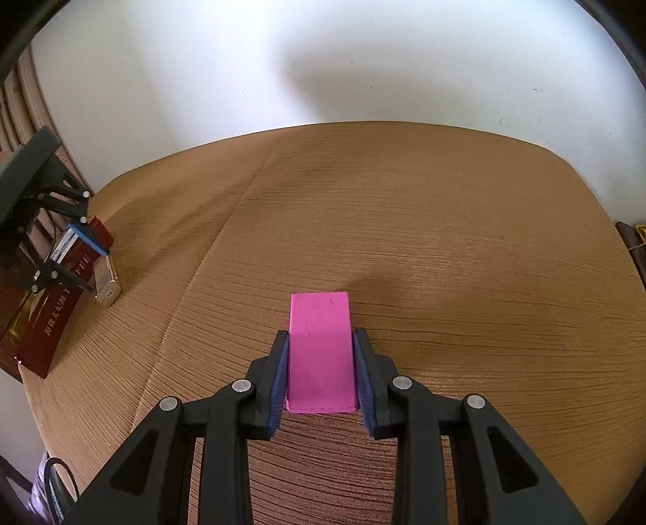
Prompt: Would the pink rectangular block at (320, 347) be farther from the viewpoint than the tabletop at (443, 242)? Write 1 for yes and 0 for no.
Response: 0

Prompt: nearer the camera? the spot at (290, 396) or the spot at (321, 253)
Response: spot at (290, 396)

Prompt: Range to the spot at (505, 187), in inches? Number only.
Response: 8

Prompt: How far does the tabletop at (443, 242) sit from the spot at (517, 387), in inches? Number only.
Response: 5

